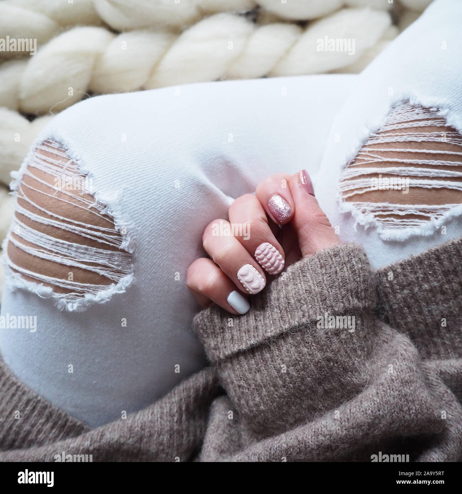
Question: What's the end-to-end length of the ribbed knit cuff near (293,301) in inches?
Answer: 4.1

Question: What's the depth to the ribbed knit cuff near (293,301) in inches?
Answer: 13.0

